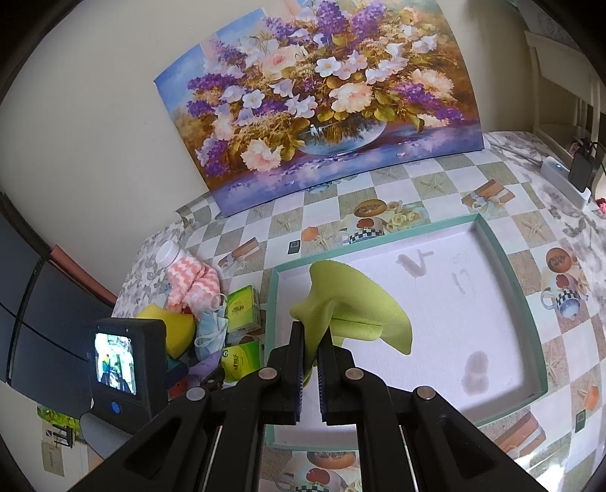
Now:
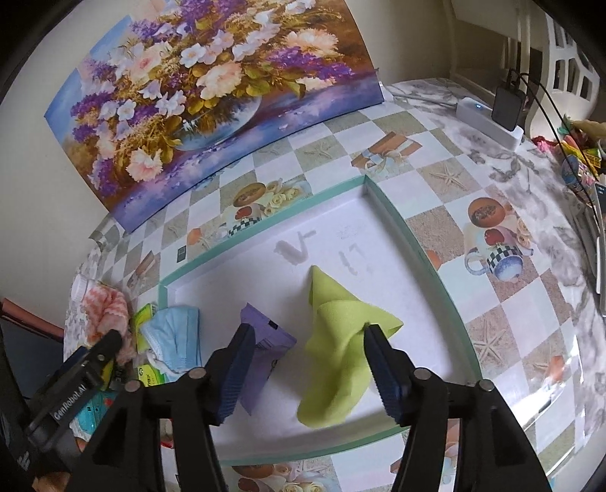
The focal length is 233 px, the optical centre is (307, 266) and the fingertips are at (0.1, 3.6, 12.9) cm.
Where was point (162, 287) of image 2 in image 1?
[274, 273]
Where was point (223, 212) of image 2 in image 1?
[343, 219]
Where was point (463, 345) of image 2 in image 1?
[536, 363]
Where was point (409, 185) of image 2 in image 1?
[505, 228]
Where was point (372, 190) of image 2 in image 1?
[481, 227]
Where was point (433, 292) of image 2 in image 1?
[519, 317]
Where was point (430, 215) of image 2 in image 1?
[519, 256]
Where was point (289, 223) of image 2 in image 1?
[411, 241]
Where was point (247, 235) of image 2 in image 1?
[371, 244]
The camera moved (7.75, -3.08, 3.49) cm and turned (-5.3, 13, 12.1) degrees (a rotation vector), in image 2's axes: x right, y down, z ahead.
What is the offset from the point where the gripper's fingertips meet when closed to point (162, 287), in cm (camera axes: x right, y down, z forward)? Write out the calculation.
Same point in image 1: (274, 273)
Lens distortion: too large to triangulate
Estimated depth ≈ 26.4 cm
Right of the camera ≈ -19.2 cm
Down from the camera ≈ 2.8 cm
From the fingertips = (right, down, depth) − fingertips = (-19.2, 2.8, 26.4) − (0.1, 3.6, 12.9) = (-19.3, -0.8, 13.5) cm
Between the fingers? no
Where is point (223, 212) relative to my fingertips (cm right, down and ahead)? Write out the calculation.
Same point in image 1: (343, 219)
Lens distortion: too large to triangulate
Estimated depth ≈ 31.7 cm
Right of the camera ≈ -12.2 cm
Down from the camera ≈ -7.9 cm
From the fingertips = (right, down, depth) − fingertips = (-12.2, -7.9, 31.7) − (0.1, 3.6, 12.9) = (-12.3, -11.5, 18.8) cm
Between the fingers? no
